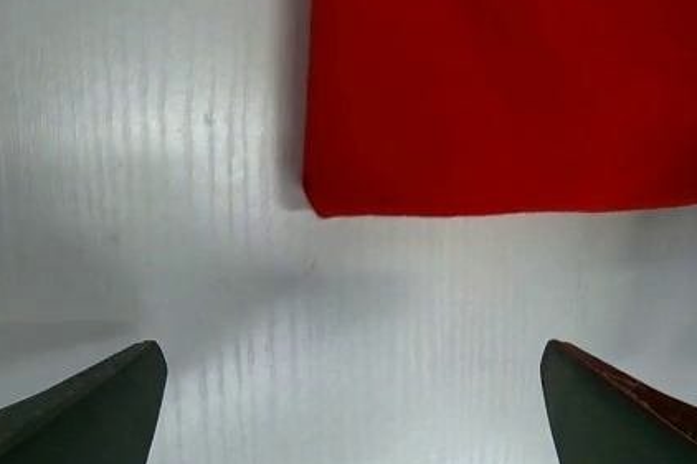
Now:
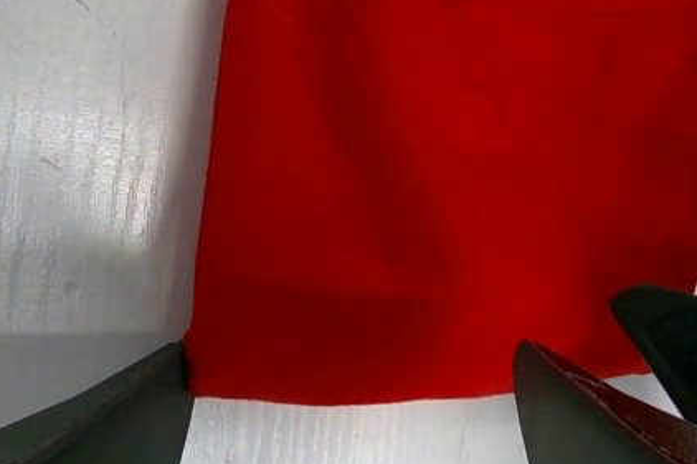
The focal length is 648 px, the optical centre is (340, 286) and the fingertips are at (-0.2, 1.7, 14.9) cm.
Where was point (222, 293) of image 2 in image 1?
[332, 118]
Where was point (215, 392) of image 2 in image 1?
[335, 211]
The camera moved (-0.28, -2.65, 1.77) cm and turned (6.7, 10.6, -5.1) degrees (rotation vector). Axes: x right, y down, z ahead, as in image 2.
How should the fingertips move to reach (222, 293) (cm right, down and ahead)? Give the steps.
In image 1: (332, 118)
Lens distortion: small
Without the rotation = (332, 118) rotated by (-6.7, -10.6, 5.1) degrees = (224, 189)
Shift in y = 189 - 293 = -104 px
Pixels from centre = 189 - 286 = -97 px
Depth = (focal length * move down - pixels from centre * move ahead) / shift = (648 * (-2.65) - (-97) * 1.77) / (-104) = (-1717.2 - (-171.69)) / (-104) = -1545.51 / (-104) = 14.9 cm
Right of the camera = (x - centre x) * depth / focal length = (222 - 340) * 14.9 / 648 = -2.7 cm
Down from the camera = (y - centre y) * depth / focal length = (293 - 286) * 14.9 / 648 = 0.2 cm
From the fingertips = (right, down, depth) - fingertips = (-2.7, 0.2, 14.9) - (-0.2, 1.7, 14.9) = (-2.5, -1.5, 0.0) cm
Is that point where the fingertips would close? maybe
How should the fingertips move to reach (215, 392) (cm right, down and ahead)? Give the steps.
In image 1: (335, 211)
Lens distortion: small
Without the rotation = (335, 211) rotated by (-6.7, -10.6, 5.1) degrees = (217, 281)
Shift in y = 281 - 392 = -111 px
Pixels from centre = 281 - 286 = -5 px
Depth = (focal length * move down - pixels from centre * move ahead) / shift = (648 * (-2.65) - (-5) * 1.77) / (-111) = (-1717.2 - (-8.85)) / (-111) = -1708.35 / (-111) = 15.4 cm
Right of the camera = (x - centre x) * depth / focal length = (215 - 340) * 15.4 / 648 = -3.0 cm
Down from the camera = (y - centre y) * depth / focal length = (392 - 286) * 15.4 / 648 = 2.5 cm
From the fingertips = (right, down, depth) - fingertips = (-3.0, 2.5, 15.4) - (-0.2, 1.7, 14.9) = (-2.8, 0.8, 0.5) cm
Is that point where the fingertips would close? maybe
